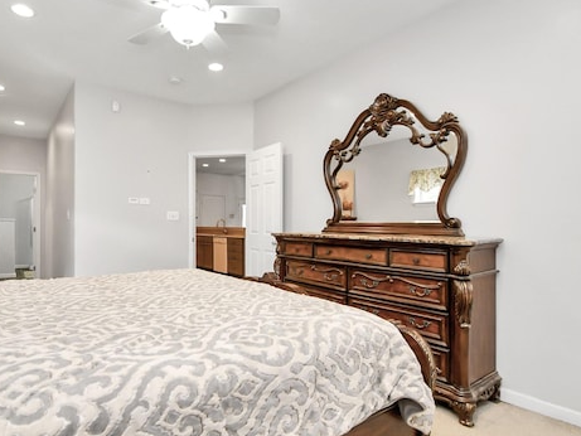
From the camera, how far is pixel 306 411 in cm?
102

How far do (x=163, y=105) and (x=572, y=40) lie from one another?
155 inches

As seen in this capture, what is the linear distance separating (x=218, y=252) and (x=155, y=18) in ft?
17.7

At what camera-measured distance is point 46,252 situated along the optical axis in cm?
604

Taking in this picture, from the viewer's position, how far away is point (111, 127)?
13.0ft

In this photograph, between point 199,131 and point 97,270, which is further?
point 199,131

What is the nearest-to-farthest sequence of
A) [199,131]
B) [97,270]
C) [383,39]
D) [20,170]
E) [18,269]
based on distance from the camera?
[383,39], [97,270], [199,131], [20,170], [18,269]

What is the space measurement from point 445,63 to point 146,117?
329 centimetres

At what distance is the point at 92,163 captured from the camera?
12.6 ft

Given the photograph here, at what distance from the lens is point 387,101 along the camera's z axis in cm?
304

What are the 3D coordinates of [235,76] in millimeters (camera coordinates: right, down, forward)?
(-629, -1551, 3865)

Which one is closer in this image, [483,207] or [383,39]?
[483,207]

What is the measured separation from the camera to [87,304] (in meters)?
1.39

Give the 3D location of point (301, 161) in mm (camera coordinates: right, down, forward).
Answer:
(98, -614, 3959)

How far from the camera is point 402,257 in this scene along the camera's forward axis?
243cm

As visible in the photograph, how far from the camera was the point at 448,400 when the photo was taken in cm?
217

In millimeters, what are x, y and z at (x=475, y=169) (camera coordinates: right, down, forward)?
(1242, -330, 2615)

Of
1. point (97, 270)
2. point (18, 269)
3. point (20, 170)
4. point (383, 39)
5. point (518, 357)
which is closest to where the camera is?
point (518, 357)

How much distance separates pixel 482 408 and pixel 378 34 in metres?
2.87

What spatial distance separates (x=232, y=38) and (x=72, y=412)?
3103 mm

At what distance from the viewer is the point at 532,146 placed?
7.83ft

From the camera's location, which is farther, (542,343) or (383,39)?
(383,39)

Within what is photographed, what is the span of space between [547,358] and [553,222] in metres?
0.81
